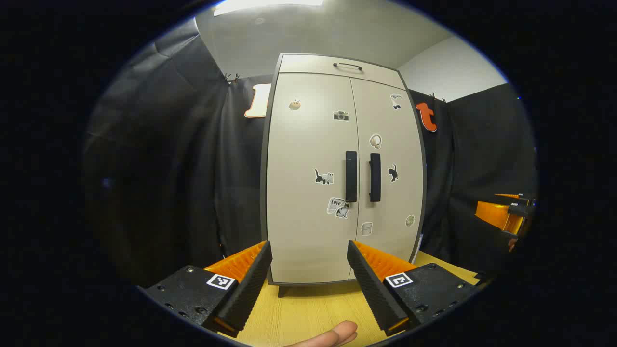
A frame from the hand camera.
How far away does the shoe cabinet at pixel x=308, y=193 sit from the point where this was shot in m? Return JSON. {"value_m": 0.392}
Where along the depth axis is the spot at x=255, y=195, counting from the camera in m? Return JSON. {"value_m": 0.821}
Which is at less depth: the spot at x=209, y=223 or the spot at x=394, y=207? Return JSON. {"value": "spot at x=394, y=207"}
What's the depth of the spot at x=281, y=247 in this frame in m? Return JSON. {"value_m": 0.385}
